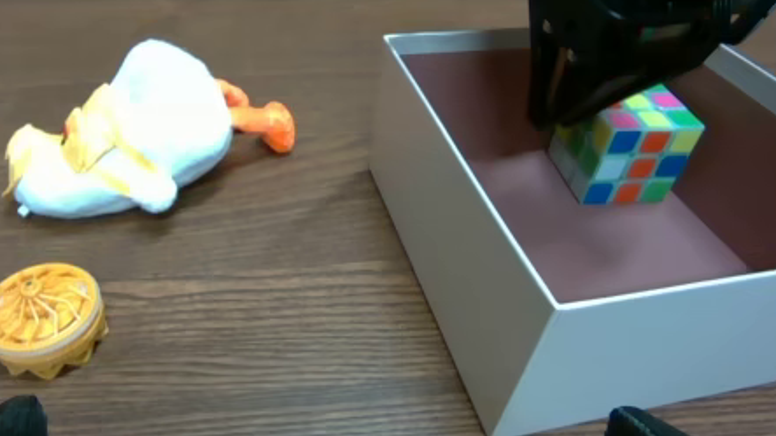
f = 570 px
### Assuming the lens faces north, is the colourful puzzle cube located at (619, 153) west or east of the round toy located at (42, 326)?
east

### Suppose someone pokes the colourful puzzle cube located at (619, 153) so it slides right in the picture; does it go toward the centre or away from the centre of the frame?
away from the centre

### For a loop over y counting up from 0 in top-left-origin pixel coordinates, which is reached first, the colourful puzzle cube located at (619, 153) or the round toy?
the colourful puzzle cube

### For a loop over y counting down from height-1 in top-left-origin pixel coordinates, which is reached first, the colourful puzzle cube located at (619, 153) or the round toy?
the round toy

